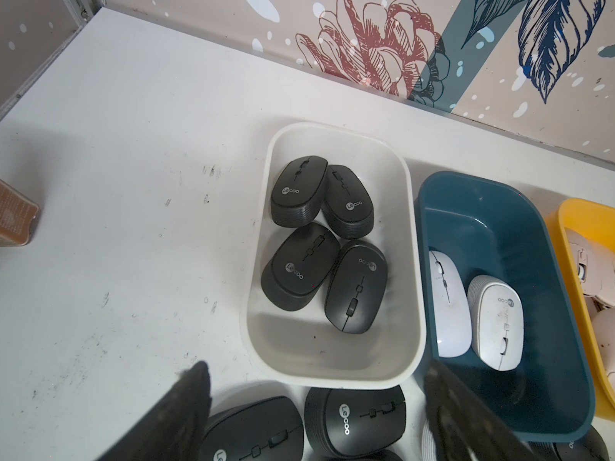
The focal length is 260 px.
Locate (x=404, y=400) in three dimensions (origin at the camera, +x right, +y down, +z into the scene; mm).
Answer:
(94, 154, 252)

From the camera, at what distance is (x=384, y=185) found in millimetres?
327

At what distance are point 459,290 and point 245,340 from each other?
239mm

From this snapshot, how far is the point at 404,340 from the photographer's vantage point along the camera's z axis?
0.793ft

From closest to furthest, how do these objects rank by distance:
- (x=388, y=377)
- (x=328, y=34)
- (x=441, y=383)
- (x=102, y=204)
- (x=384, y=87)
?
(x=441, y=383), (x=388, y=377), (x=102, y=204), (x=328, y=34), (x=384, y=87)

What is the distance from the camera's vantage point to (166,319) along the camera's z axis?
258 mm

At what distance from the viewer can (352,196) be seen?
30.7 cm

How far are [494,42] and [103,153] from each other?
0.560m

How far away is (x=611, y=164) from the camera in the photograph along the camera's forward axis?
504 millimetres

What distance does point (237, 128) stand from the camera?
1.175ft

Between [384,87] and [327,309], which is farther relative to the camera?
[384,87]

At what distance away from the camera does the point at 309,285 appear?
260 mm

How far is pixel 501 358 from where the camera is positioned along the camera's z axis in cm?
27.9

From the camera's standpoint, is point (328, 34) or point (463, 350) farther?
point (328, 34)

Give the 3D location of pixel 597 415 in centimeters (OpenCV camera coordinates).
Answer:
(30.2, 17.9, 26.2)

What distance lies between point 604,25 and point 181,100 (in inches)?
23.46

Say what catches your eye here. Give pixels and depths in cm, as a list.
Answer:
- white bin (332, 133): 30.4 cm

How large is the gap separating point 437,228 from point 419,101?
0.260m
